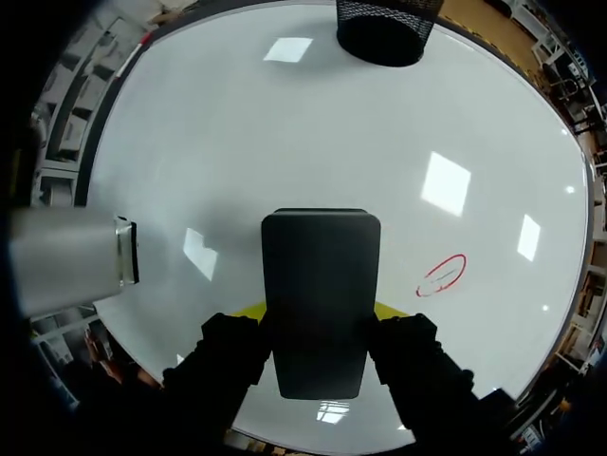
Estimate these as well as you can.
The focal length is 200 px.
**Question:** what is distance of the spot at (326, 57) to the camera
[cm] Format: JSON
**Answer:** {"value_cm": 12.3}

**Question:** Of the two, the spot at (174, 193) and the spot at (469, 282), which one is farther back? Format: JSON
**Answer:** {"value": "spot at (174, 193)"}

**Question:** What's the depth of the spot at (181, 273) in this frame in cm? Format: JSON
**Answer:** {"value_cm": 14.8}

**Question:** Pick the farther one: the spot at (459, 321) or the spot at (291, 268). Format: JSON
**Answer:** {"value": "spot at (459, 321)"}

**Question:** Depth reading at the spot at (194, 111) in cm? Format: JSON
**Answer:** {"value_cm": 13.9}

**Question:** Distance of the spot at (326, 57) relative to the spot at (194, 111) in cm? Format: JSON
**Answer:** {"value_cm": 12.8}

